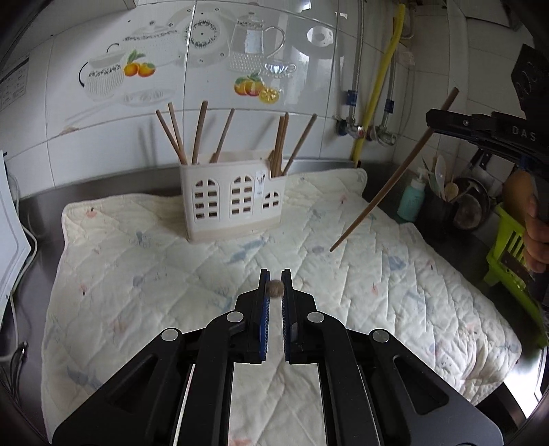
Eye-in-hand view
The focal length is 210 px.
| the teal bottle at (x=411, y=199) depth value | 514 mm |
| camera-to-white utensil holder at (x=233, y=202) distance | 351 mm |
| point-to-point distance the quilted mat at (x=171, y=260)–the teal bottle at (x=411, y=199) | 606 mm |
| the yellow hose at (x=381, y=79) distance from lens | 399 mm |
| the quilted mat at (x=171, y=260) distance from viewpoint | 310 mm |
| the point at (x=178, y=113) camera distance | 337 mm |
